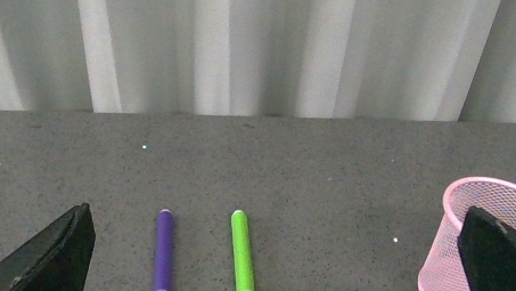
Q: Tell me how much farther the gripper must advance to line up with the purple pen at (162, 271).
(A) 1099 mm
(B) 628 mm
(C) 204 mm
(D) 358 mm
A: (C) 204 mm
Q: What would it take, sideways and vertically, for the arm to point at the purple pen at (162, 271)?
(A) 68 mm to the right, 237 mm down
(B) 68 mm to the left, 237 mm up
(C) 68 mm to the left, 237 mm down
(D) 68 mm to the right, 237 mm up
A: (C) 68 mm to the left, 237 mm down
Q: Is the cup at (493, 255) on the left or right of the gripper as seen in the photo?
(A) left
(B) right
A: (B) right
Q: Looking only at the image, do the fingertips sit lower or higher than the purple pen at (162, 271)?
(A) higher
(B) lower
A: (A) higher
